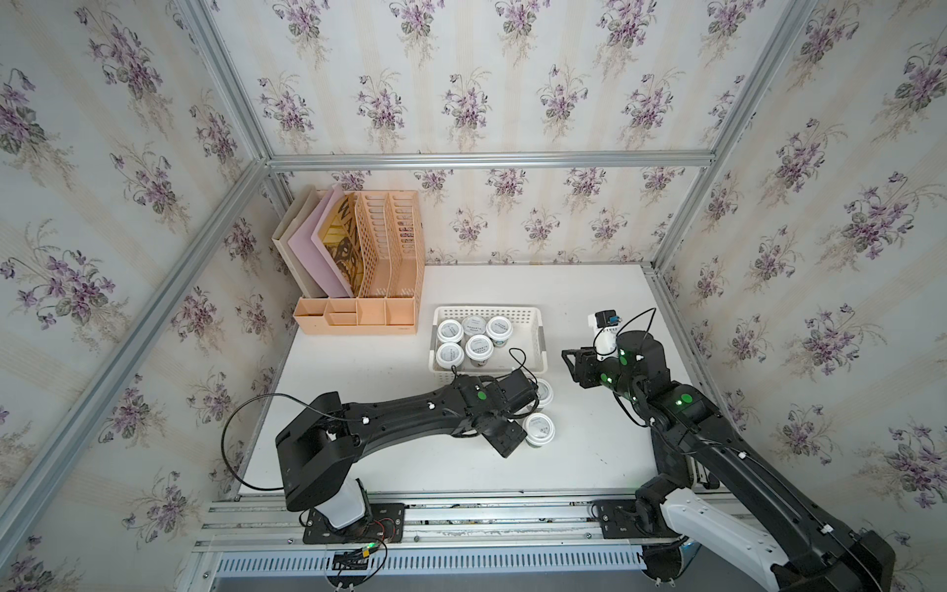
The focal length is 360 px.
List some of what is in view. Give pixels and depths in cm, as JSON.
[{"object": "pink folder", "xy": [305, 240], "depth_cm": 88.5}, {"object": "beige folder", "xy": [306, 202], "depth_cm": 95.5}, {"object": "yellow black patterned book", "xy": [339, 236], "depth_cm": 99.5}]
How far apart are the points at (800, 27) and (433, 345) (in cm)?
105.1
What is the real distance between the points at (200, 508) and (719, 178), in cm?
147.6
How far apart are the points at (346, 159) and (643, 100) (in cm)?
77.5
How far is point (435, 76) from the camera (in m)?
0.85
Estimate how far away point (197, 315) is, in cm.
75.1
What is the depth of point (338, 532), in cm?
61.6
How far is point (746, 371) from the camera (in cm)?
90.5
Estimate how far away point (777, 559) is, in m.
0.47
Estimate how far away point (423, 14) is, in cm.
75.5
